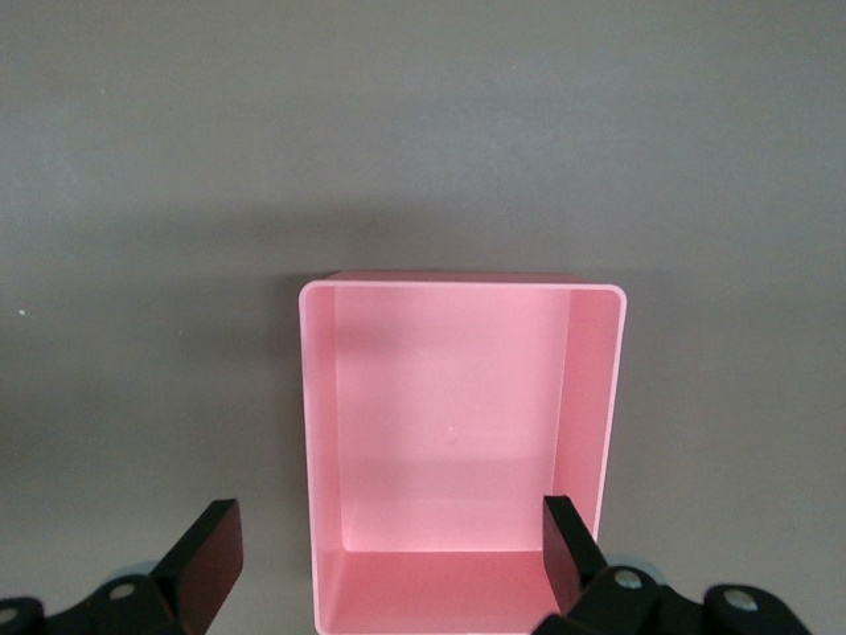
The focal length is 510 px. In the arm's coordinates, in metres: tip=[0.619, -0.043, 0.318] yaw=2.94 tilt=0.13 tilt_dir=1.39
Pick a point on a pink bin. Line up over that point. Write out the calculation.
Pink bin: at (459, 389)
Going straight down, the gripper lands at: (409, 299)
Error right in the picture: about 0.047 m
Error up in the picture: about -0.089 m
Picture right, in the arm's axes = (cos(yaw), sin(yaw)) = (cos(2.94), sin(2.94)) = (-0.980, 0.200)
Picture up, in the arm's axes = (-sin(yaw), cos(yaw)) = (-0.200, -0.980)
Move = error right * picture right + error up * picture up = 0.047 * (-0.980, 0.200) + (-0.089) * (-0.200, -0.980) = (-0.028, 0.097) m
Goal = tip + move = (0.619, -0.043) + (-0.028, 0.097) = (0.591, 0.054) m
Distance to move = sqrt((-0.028)^2 + 0.097^2) = 0.101 m
Lined up before moving (within 0.02 m)? 0.101 >= 0.02, so no
